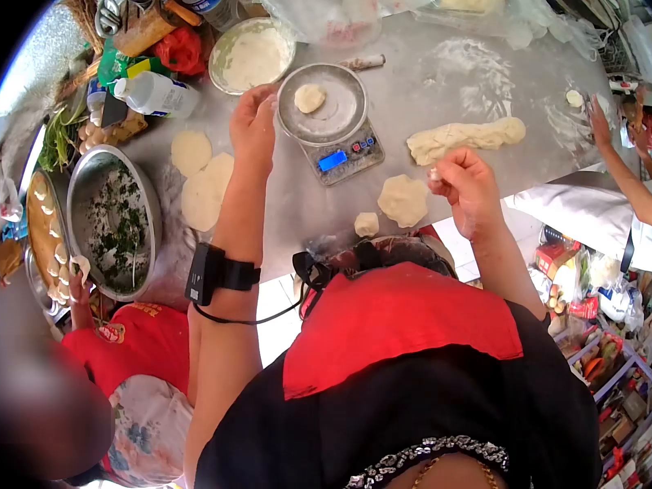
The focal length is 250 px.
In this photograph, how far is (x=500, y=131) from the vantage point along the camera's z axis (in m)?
0.401

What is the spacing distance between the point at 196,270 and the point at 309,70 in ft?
1.185

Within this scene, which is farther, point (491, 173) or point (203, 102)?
point (203, 102)

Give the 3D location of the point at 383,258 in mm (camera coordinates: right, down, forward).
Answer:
(95, 23, 406)

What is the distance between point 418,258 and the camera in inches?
16.15

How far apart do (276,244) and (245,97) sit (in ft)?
1.077

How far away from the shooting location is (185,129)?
17.90 inches

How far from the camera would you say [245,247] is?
0.295 metres

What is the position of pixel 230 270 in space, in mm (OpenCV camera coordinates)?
(-116, 31, 287)

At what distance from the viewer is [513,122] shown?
15.53 inches

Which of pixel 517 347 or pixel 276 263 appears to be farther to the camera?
pixel 276 263

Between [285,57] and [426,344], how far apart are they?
497 mm

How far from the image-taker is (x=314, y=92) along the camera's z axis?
35.7cm

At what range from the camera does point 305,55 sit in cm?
41.7

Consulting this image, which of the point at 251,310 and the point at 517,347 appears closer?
the point at 517,347

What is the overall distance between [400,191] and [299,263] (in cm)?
24.5

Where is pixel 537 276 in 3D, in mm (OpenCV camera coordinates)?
(1539, 234, 1337)

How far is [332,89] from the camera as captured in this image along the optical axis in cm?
38.1

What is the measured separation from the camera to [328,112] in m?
0.400

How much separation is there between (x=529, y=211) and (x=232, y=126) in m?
1.181

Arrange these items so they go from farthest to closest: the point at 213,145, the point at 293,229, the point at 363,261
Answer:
the point at 293,229 → the point at 213,145 → the point at 363,261

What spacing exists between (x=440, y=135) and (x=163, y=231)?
0.667 metres

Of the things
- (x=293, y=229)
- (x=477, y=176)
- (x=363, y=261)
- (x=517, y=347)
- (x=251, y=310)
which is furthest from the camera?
(x=293, y=229)
